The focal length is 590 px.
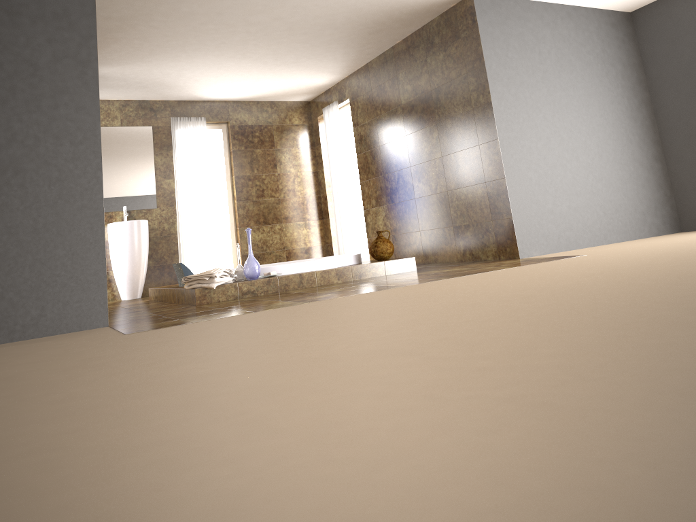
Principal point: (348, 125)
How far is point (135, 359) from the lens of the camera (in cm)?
202

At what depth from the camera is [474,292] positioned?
2.81m

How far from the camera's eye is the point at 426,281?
154 inches

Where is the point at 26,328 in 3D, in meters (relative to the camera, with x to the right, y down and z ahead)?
(-1.82, 1.15, 3.33)

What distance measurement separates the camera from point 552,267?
3731 mm

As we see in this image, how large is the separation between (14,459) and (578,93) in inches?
230

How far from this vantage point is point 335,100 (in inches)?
321

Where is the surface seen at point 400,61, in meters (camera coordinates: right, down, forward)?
(0.60, -0.74, 6.71)

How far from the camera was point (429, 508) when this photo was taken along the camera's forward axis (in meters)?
0.64

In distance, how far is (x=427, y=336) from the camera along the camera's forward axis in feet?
5.73

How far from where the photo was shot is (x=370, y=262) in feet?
17.9

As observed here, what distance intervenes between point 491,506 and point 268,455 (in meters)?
0.38

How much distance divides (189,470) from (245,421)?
23cm

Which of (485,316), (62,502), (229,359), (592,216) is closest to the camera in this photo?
(62,502)

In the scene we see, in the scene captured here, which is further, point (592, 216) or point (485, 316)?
point (592, 216)

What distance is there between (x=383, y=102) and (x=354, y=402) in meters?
6.02

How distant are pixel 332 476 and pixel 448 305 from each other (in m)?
1.75

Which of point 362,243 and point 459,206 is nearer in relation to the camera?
point 459,206

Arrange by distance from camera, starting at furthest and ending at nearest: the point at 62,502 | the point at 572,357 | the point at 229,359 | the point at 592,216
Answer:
1. the point at 592,216
2. the point at 229,359
3. the point at 572,357
4. the point at 62,502

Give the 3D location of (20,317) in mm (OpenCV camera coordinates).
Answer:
(-1853, 1086, 3326)

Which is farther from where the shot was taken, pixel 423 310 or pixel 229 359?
pixel 423 310

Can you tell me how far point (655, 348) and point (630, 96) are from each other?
5.73m

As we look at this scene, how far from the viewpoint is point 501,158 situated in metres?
5.30
